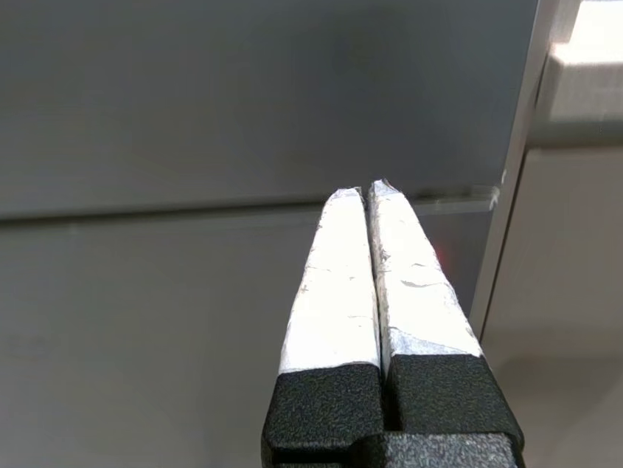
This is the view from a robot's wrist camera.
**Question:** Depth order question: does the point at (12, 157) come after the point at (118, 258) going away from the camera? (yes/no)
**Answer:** No.

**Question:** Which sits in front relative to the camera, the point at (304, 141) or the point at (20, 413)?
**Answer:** The point at (304, 141).

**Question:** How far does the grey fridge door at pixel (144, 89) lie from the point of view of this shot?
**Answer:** Approximately 240 millimeters.

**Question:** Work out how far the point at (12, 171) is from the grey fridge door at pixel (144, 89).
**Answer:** Approximately 98 millimeters.

